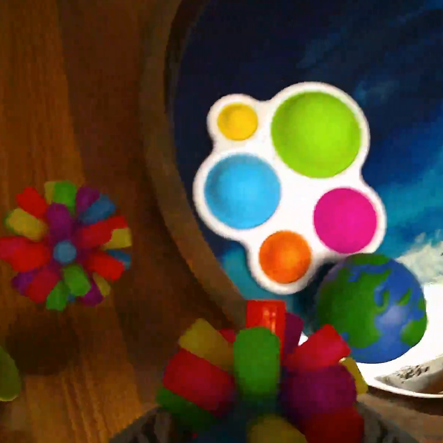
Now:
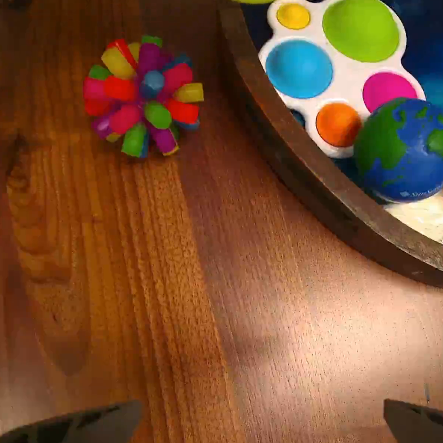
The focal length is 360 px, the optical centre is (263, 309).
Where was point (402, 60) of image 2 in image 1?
[362, 170]
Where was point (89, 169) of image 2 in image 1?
[24, 301]
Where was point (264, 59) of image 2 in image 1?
[200, 184]
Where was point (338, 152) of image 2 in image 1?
[286, 289]
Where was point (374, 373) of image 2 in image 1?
out of view
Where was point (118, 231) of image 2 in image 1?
[56, 368]
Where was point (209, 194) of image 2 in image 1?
[148, 328]
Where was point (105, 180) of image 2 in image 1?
[40, 314]
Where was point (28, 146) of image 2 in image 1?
out of view
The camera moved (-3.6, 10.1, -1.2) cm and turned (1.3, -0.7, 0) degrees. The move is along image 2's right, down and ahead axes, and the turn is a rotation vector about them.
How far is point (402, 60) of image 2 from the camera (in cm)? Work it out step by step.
In image 1: (362, 170)
Lens distortion: too large to triangulate
Depth by eye ~ 25.5 cm
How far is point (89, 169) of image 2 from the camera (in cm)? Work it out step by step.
In image 1: (24, 301)
Lens distortion: too large to triangulate
Depth by eye ~ 24.7 cm
